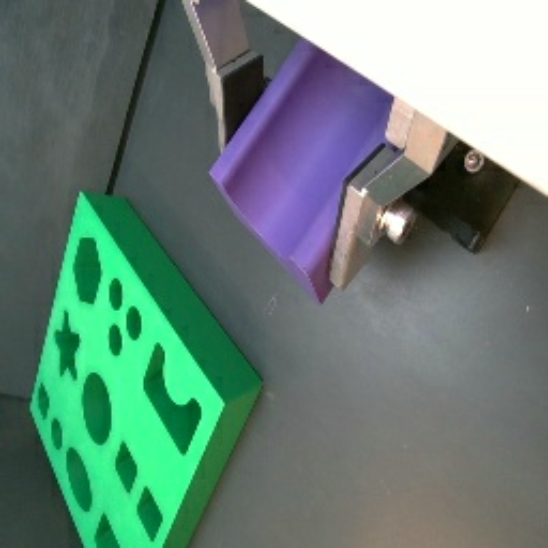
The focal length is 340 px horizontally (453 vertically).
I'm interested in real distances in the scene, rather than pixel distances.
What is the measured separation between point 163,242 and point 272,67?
6.52 inches

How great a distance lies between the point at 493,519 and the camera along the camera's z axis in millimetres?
188

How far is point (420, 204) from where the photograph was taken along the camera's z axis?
0.153 metres

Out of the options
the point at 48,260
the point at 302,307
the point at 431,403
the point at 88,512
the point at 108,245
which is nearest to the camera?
the point at 431,403

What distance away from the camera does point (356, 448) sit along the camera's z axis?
0.760 ft

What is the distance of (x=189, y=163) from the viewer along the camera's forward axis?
1.038 ft

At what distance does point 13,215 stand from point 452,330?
440 millimetres

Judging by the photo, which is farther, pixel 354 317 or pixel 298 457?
pixel 298 457

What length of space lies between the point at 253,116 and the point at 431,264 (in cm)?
12.9

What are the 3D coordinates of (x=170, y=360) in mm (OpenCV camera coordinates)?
(-76, 50, 262)

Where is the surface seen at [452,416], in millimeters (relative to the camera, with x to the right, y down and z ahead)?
(110, 63, 198)

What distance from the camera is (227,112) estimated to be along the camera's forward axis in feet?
0.494

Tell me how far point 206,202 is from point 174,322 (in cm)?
8.9

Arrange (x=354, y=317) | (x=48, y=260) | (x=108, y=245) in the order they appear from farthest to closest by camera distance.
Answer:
(x=48, y=260) → (x=108, y=245) → (x=354, y=317)

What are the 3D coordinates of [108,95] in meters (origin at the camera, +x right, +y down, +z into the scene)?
(-0.166, -0.142, 0.347)

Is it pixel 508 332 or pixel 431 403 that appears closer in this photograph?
pixel 508 332

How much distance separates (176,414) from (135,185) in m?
0.192

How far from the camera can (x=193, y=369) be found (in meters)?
0.249

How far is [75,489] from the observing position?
35.7 centimetres

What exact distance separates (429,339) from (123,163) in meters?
0.336

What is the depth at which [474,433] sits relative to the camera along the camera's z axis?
19.2 centimetres

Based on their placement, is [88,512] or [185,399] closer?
[185,399]

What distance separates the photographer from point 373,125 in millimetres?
145
